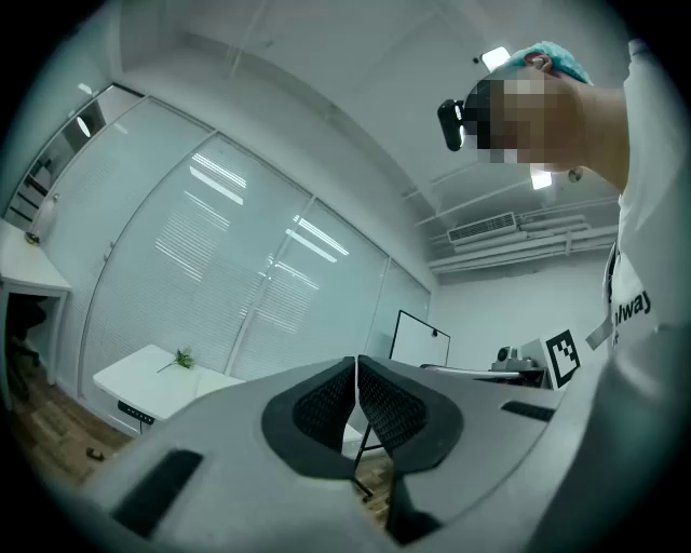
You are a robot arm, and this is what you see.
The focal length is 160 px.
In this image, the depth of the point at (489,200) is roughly 178 centimetres.
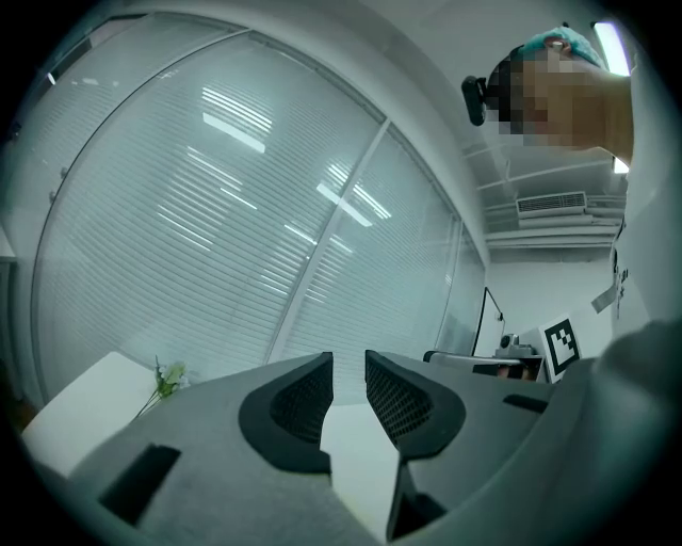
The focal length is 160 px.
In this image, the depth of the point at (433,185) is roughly 107 centimetres.
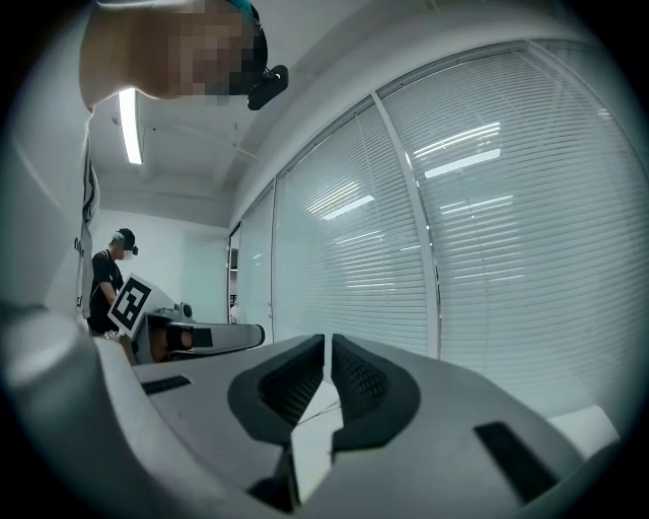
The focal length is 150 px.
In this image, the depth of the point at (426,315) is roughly 43 centimetres.
